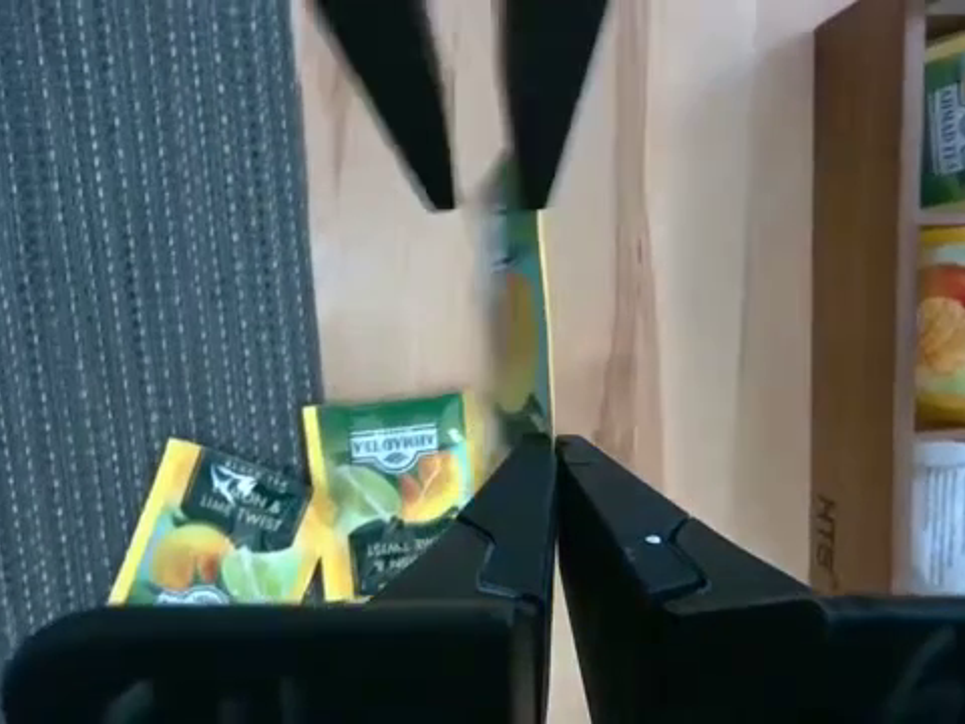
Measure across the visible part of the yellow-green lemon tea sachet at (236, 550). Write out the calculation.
Actual size: about 6.5 cm
Edge pixels: (140, 518), (310, 575)
Apparent size = sqrt((310 - 140)^2 + (575 - 518)^2) = 179 px
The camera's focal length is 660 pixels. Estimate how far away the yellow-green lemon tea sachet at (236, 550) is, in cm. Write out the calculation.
Distance from the camera = focal length * actual size / apparent size = 660 * 6.5 / 179 = 24.0 cm
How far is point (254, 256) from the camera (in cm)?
23.8
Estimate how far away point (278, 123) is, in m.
0.235
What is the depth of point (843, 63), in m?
0.250
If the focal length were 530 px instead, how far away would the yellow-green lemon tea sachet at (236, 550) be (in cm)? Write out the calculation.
Distance from the camera = focal length * actual size / apparent size = 530 * 6.5 / 179 = 19.2 cm
